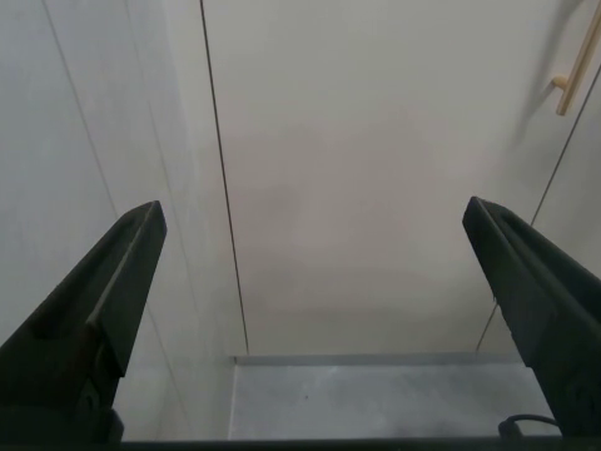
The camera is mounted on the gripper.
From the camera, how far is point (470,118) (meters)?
Approximately 0.446m.
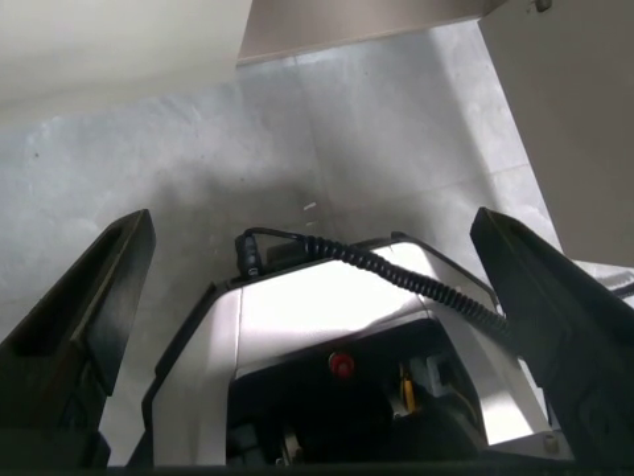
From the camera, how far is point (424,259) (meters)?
Approximately 0.490m.
